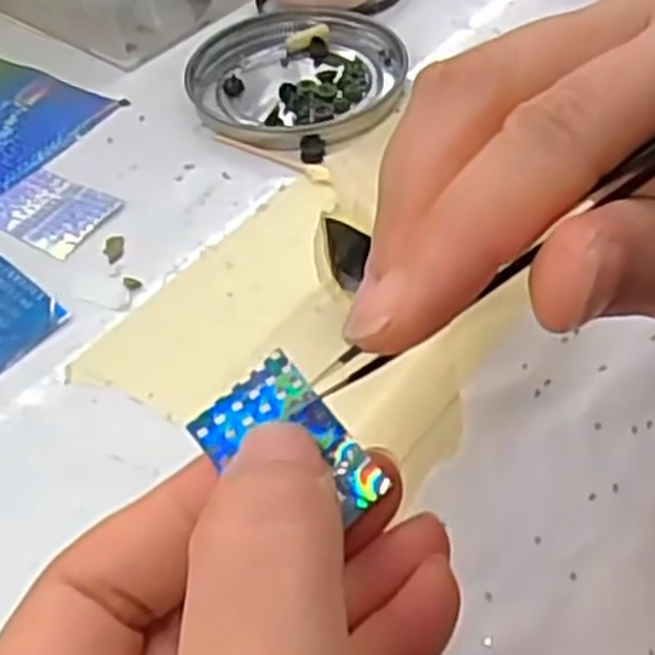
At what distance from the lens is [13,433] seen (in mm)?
244

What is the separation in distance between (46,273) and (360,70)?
0.135 metres

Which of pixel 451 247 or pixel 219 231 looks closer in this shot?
pixel 451 247

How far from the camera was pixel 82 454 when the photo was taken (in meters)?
0.238

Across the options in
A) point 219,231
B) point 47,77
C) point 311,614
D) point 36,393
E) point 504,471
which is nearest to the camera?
point 311,614

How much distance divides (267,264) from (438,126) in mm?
128

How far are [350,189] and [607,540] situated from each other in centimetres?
10.2

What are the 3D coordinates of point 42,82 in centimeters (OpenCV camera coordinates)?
(-10.8, -9.4, 34.8)

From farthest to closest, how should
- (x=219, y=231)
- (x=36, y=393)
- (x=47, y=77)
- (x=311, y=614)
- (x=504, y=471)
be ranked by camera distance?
(x=47, y=77), (x=219, y=231), (x=36, y=393), (x=504, y=471), (x=311, y=614)

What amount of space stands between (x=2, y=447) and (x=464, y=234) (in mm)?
152

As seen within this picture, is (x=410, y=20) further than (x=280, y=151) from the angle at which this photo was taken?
Yes

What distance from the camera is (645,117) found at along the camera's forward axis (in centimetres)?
13.6

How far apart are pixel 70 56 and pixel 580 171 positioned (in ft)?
0.916

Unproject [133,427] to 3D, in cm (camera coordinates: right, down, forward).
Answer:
(-4.8, 2.4, 24.2)

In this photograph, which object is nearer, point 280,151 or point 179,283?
point 179,283

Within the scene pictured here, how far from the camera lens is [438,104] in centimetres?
15.1

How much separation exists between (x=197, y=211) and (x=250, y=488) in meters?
0.178

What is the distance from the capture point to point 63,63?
0.359m

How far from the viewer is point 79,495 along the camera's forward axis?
0.757 ft

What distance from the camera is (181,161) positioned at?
1.019 feet

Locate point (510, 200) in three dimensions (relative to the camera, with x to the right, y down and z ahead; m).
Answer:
(0.027, -0.019, 0.134)

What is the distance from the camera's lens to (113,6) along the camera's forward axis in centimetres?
34.1

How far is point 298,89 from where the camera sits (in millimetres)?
325
